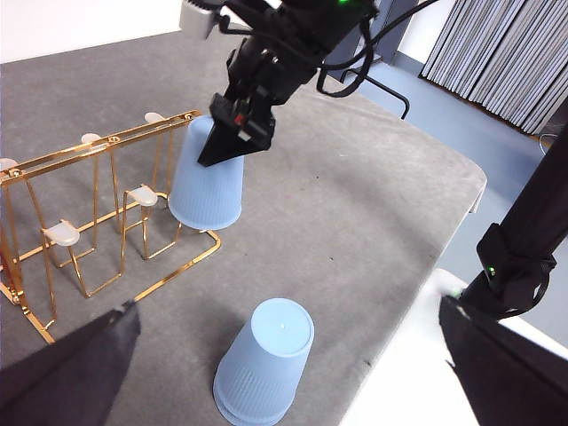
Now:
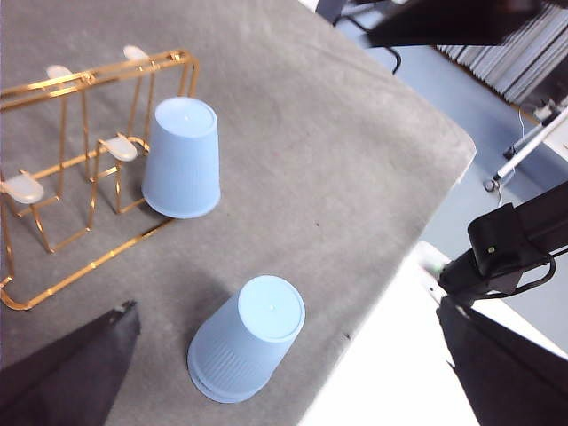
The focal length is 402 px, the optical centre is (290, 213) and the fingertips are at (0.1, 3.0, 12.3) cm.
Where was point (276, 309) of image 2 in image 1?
[287, 327]
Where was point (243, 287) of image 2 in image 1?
[255, 310]
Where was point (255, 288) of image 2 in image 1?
[266, 309]
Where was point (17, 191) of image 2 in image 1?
[57, 236]
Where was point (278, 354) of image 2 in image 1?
[295, 371]
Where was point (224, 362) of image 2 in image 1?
[246, 385]
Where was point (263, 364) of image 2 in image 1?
[282, 383]
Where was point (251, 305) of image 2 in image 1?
[264, 325]
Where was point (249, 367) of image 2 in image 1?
[270, 389]
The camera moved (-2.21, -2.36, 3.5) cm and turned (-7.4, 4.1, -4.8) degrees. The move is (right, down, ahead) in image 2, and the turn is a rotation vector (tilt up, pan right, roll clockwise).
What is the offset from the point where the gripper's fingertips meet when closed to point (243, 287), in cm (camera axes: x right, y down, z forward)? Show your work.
Same point in image 1: (255, 310)
Lens distortion: small
Without the rotation = (255, 310) rotated by (7.4, -4.1, 4.8) degrees = (221, 253)
Parallax in y = 253 − 287 = -34 px
Pixels from centre = 253 − 213 = 40 px
Depth = (focal length × move down − pixels from centre × move ahead) / parallax = (402 × (-2.36) − 40 × 3.5) / (-34) = (-948.72 − 140) / (-34) = -1088.72 / (-34) = 32.0 cm
Right of the camera = (x − centre x) × depth / focal length = (243 − 290) × 32.0 / 402 = -3.7 cm
Down from the camera = (y − centre y) × depth / focal length = (287 − 213) × 32.0 / 402 = 5.9 cm
Offset = (right, down, depth) − fingertips = (-3.7, 5.9, 32.0) − (0.1, 3.0, 12.3) = (-3.8, 2.9, 19.7) cm
Between the fingers? no
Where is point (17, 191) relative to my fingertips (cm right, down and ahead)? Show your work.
Same point in image 1: (57, 236)
Lens distortion: small
Without the rotation = (57, 236) rotated by (7.4, -4.1, 4.8) degrees = (17, 162)
Parallax in y = 162 − 191 = -29 px
Pixels from centre = 162 − 213 = -51 px
Depth = (focal length × move down − pixels from centre × move ahead) / parallax = (402 × (-2.36) − (-51) × 3.5) / (-29) = (-948.72 − (-178.5)) / (-29) = -770.22 / (-29) = 26.6 cm
Right of the camera = (x − centre x) × depth / focal length = (17 − 290) × 26.6 / 402 = -18.1 cm
Down from the camera = (y − centre y) × depth / focal length = (191 − 213) × 26.6 / 402 = -1.5 cm
Offset = (right, down, depth) − fingertips = (-18.1, -1.5, 26.6) − (0.1, 3.0, 12.3) = (-18.2, -4.5, 14.3) cm
Between the fingers? no
